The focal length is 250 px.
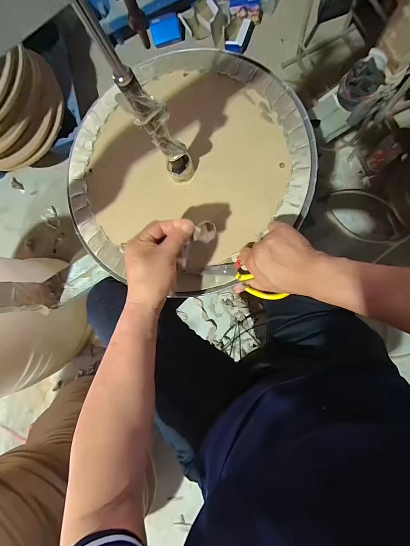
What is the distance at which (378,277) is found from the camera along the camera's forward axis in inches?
11.42

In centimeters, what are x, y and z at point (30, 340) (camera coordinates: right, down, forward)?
(-51.1, 19.6, 73.0)

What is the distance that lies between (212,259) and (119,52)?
127.9 centimetres

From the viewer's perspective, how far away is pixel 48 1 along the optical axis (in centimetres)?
15.6

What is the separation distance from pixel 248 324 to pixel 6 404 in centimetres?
121.5

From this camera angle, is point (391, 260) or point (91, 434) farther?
point (391, 260)

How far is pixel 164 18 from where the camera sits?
105.3 cm

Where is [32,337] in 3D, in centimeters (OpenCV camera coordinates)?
(-51.0, 19.1, 73.6)

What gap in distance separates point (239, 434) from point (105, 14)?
164.0 cm

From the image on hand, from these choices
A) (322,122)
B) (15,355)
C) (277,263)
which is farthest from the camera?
(15,355)

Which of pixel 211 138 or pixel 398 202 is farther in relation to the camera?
pixel 398 202

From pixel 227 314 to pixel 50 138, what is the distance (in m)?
1.054

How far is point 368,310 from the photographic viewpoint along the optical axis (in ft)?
0.976

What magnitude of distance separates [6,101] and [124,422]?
3.878 feet

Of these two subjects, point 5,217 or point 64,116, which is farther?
point 5,217

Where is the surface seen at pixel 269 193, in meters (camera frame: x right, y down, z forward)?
(0.118, -0.145, 0.448)

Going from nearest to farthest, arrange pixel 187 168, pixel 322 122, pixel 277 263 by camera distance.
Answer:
1. pixel 277 263
2. pixel 187 168
3. pixel 322 122

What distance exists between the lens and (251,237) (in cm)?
44.5

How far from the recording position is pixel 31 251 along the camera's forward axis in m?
1.188

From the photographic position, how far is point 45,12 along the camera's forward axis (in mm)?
160

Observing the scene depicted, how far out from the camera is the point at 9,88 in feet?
2.873

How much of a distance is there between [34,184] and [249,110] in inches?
46.84

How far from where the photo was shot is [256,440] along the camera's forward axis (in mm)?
332
